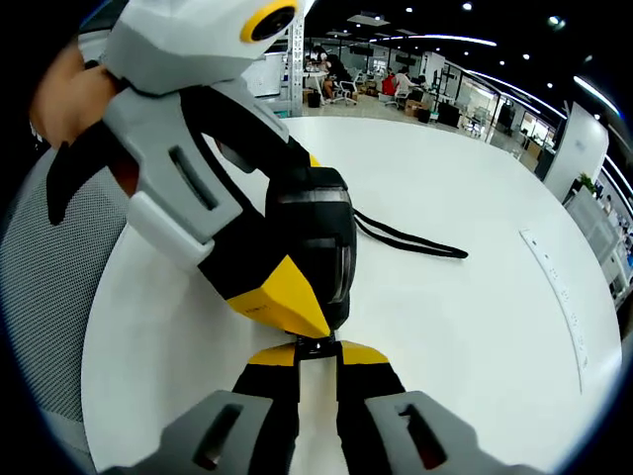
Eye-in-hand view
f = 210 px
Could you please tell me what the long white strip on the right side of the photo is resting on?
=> The white table
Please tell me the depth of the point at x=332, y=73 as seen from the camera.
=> 3148 millimeters
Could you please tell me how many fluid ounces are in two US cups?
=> There are 16 US fluid ounces in two US cups.
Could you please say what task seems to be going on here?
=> Someone seems to be using two grippers to handle a small black object with a strap over a white table.
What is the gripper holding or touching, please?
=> A black object with a wrist strap
